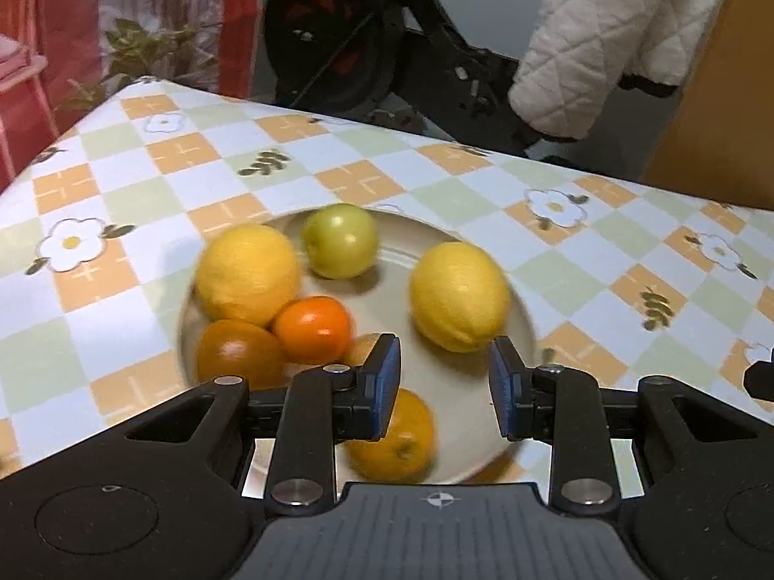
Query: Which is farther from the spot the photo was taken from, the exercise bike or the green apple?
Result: The exercise bike.
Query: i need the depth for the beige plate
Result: Roughly 10.2 in.
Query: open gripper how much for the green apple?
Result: Roughly 1.7 in.
